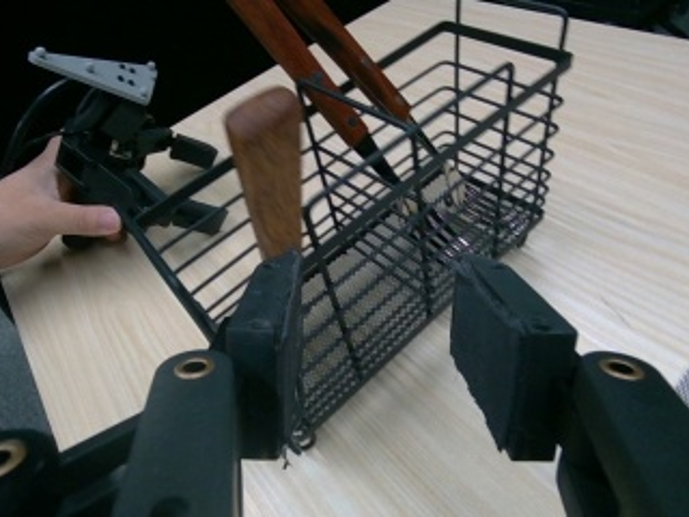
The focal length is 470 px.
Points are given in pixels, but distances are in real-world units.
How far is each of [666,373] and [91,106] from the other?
39.0 cm

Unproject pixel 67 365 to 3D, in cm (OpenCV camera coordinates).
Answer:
(-19.5, 7.5, 32.5)

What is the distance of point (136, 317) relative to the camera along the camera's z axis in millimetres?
342

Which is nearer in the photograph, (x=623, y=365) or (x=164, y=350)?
(x=623, y=365)

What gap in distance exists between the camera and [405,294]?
30.2 cm

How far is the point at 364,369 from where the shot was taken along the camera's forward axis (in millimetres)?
243

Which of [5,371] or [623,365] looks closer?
[623,365]

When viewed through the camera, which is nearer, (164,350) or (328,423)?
(328,423)

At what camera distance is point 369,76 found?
230mm

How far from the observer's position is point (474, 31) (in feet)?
0.821

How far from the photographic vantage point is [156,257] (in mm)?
186

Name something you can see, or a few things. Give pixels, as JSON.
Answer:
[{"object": "wooden-handled utensil", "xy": [265, 169]}]

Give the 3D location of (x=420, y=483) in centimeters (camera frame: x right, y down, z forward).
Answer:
(3.8, 11.1, 23.0)

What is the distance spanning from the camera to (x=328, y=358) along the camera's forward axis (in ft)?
0.917

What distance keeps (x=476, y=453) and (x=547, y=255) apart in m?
0.139

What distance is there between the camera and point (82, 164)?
13.19 inches

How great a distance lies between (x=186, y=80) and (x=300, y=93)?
3.402 ft

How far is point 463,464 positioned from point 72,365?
0.268 m
